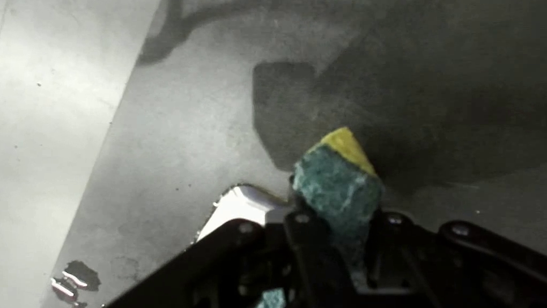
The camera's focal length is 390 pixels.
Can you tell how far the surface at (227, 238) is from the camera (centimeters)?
Approx. 11.3 centimeters
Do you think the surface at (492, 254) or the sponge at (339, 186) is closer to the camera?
The surface at (492, 254)
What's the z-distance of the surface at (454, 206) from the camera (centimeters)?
Approx. 18.5 centimeters
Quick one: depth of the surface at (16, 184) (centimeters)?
Approx. 123.6 centimeters
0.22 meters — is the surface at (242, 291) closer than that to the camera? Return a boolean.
True
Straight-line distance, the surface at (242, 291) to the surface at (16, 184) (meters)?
Approx. 1.385 meters
